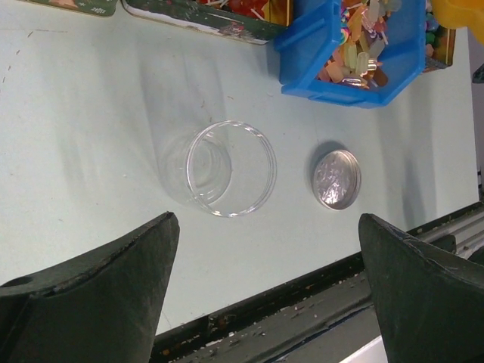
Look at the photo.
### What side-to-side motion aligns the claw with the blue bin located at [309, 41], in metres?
It's 0.046 m to the right.

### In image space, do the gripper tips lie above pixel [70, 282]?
Yes.

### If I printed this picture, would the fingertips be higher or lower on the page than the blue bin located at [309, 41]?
In the picture, the fingertips appear lower than the blue bin located at [309, 41].

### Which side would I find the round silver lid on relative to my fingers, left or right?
I'd say right.

